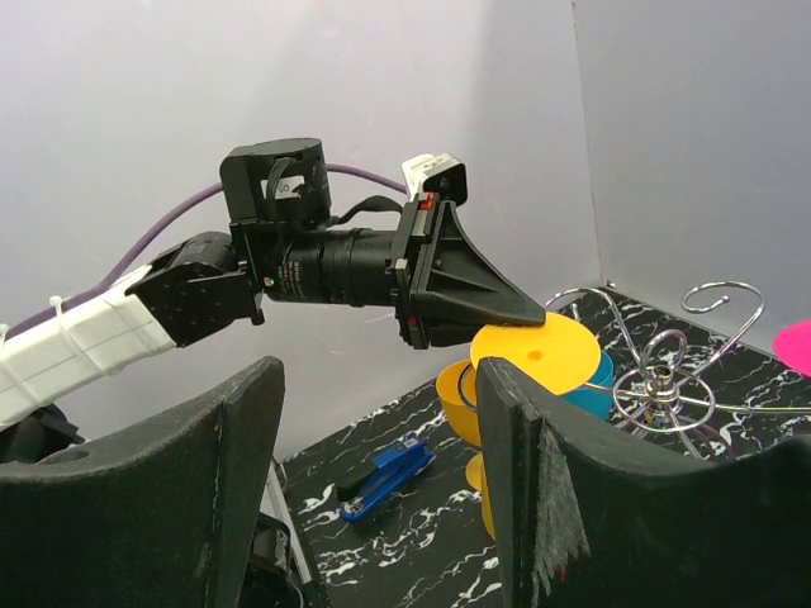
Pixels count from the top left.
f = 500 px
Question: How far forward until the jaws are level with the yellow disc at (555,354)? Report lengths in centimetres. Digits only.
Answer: 8.1

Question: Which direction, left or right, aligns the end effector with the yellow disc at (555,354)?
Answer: right

